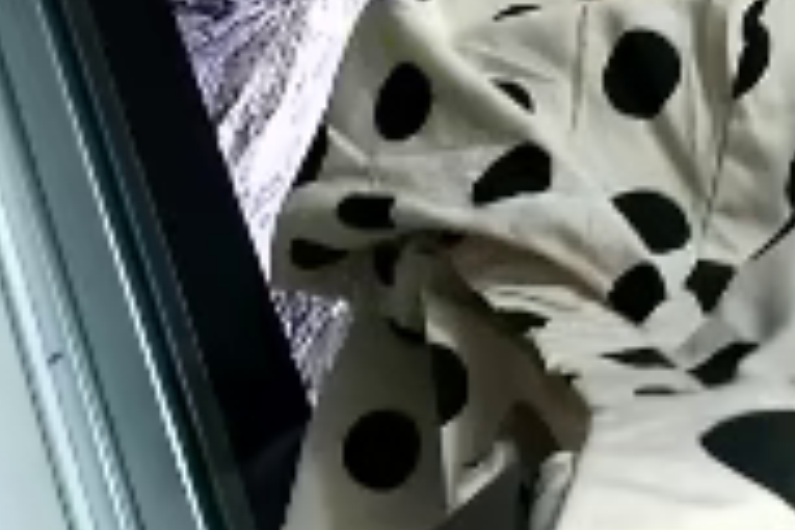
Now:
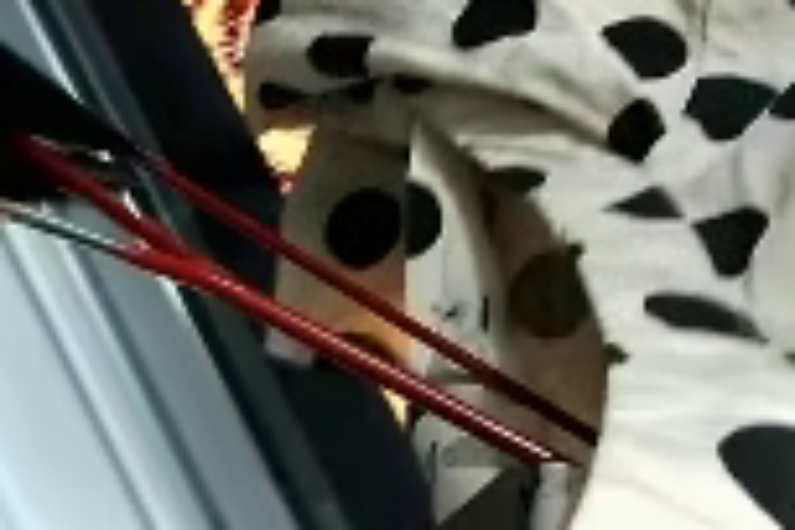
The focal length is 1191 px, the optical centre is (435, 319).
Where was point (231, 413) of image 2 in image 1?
out of view
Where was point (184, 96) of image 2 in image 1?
[249, 335]
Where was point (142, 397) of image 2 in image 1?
out of view
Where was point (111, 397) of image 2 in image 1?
out of view
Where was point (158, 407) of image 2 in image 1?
out of view
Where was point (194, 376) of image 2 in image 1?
out of view
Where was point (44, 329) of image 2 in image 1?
out of view
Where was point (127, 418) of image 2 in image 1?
out of view
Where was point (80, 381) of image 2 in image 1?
out of view
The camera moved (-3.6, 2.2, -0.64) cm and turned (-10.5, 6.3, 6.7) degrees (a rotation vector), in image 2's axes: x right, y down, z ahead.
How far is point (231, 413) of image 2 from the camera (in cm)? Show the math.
Same point in image 1: out of view, so can't triangulate
Estimated depth ≈ 51.6 cm
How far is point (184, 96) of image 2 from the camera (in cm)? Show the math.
Same point in image 1: (249, 335)
Lens distortion: small
Without the rotation = (249, 335) rotated by (10.5, -6.3, -6.7) degrees = (99, 143)
Disparity in x = 99 - 184 = -85 px
Pixels from centre = 99 - 435 = -336 px
Depth = (focal length × move right - pixels from centre × move ahead) / disparity = (1191 × (-3.6) - (-336) × (-0.64)) / (-85) = (-4287.6 - 215.04) / (-85) = -4502.64 / (-85) = 53.0 cm
